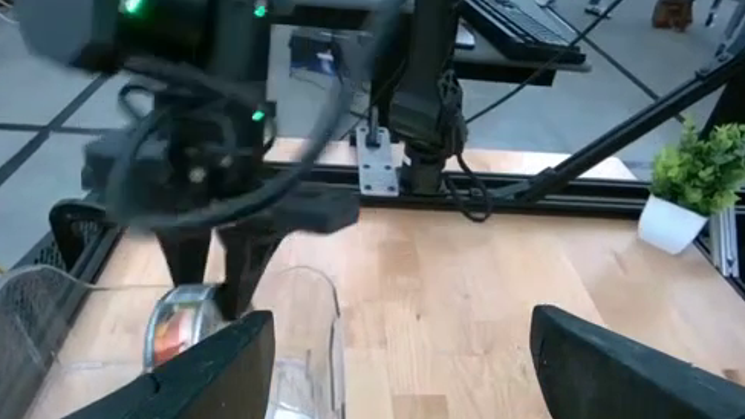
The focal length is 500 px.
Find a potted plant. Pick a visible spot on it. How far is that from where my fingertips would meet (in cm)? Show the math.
Where the fingertips would meet: pixel (400, 324), depth ≈ 11.0 cm
Potted plant: pixel (702, 168), depth ≈ 55.9 cm
Forward = object depth - fingertip depth = 55.9 - 11.0 = 44.9 cm
Right of the fingertips ≈ 38.7 cm
Down from the fingertips ≈ -9.7 cm
Distance = √(forward² + right² + down²) = √(44.9² + 38.7² + (-9.7)²) = 60.1 cm
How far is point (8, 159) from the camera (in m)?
2.207
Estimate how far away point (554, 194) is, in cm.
67.8
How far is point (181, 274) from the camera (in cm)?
32.3
